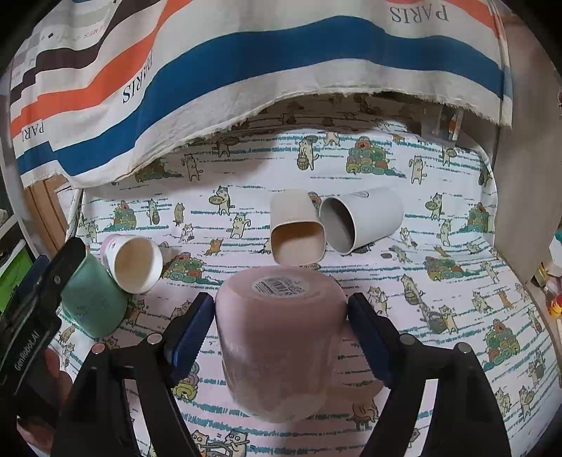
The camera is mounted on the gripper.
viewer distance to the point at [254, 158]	33 centimeters
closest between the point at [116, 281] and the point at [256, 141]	the point at [116, 281]
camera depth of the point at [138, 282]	26 centimeters
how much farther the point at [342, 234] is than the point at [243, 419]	19 centimeters
